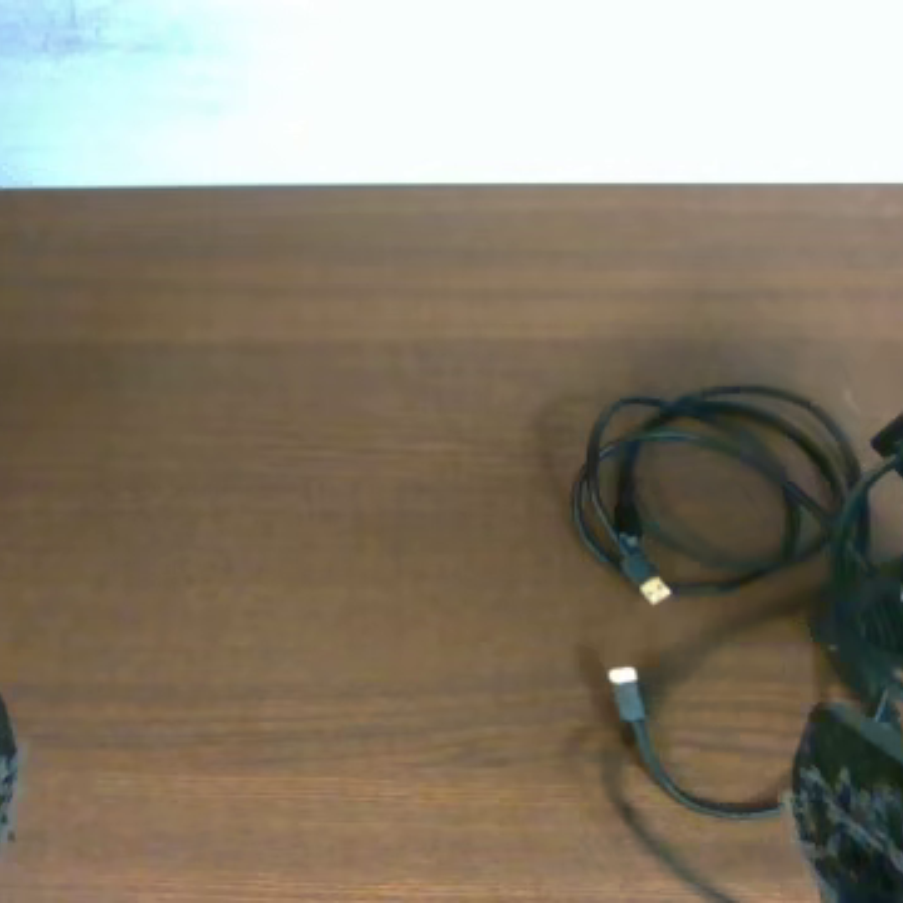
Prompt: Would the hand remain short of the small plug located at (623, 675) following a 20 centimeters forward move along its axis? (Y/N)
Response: Y

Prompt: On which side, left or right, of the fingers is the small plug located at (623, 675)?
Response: Right

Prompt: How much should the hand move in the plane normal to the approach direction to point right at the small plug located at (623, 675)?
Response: Right: 10.8 centimeters / down: 22.5 centimeters

